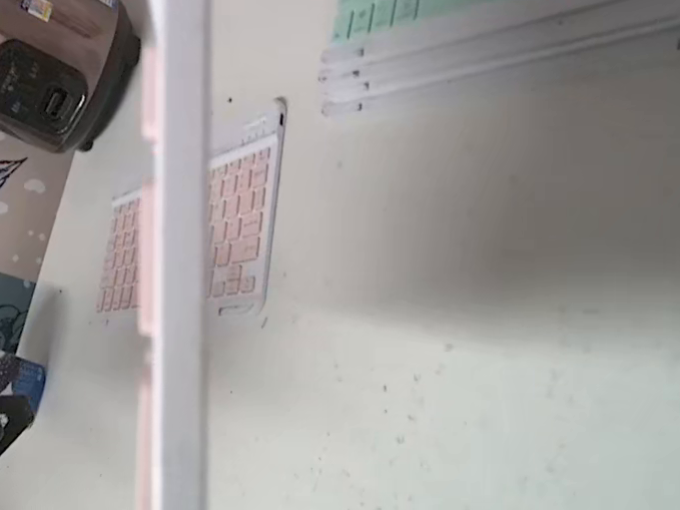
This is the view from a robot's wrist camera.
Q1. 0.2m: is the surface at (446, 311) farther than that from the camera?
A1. yes

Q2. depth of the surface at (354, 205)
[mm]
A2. about 417mm

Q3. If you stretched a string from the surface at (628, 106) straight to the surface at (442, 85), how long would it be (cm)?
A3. about 10.0cm

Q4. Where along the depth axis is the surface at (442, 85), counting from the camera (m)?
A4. about 0.393m

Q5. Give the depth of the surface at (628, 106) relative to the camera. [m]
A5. about 0.322m

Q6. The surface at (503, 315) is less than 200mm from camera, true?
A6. no

